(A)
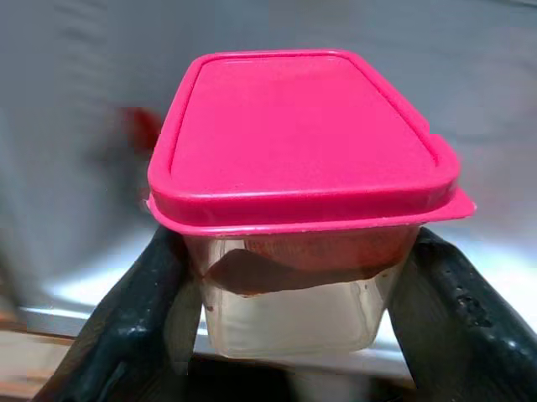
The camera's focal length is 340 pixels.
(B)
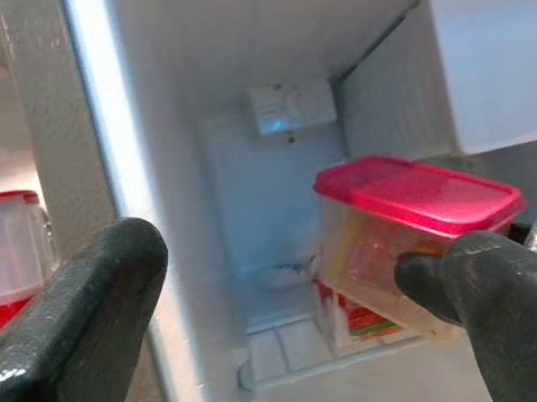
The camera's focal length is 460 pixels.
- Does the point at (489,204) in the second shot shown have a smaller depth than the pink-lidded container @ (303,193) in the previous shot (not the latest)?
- nope
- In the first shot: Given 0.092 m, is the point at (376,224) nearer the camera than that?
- yep
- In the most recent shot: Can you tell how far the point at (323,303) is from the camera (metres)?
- 0.307 m
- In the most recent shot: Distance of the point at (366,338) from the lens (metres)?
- 0.292 m
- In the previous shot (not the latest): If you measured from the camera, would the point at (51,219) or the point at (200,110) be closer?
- the point at (200,110)
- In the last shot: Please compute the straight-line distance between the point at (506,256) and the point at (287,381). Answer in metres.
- 0.222 m
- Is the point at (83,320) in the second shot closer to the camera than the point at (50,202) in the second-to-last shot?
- yep
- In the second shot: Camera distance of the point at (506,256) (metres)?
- 0.080 m
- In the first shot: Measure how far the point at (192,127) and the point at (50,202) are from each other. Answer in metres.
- 0.165 m
